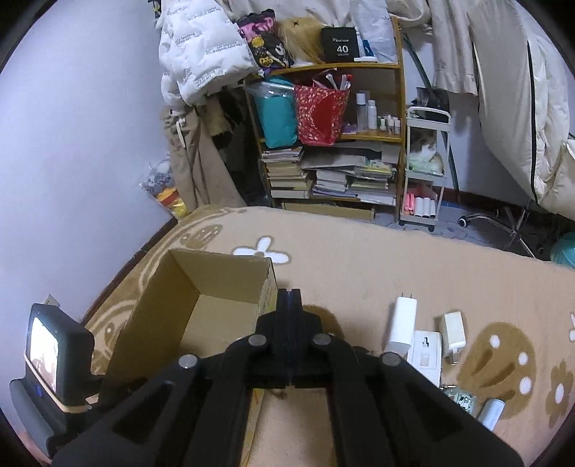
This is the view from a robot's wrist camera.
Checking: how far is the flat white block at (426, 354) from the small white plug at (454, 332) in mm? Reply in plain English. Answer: 43 mm
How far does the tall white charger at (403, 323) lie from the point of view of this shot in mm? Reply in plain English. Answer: 213 mm from the camera.
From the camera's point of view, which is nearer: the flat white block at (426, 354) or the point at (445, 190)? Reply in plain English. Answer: It looks like the flat white block at (426, 354) is nearer.
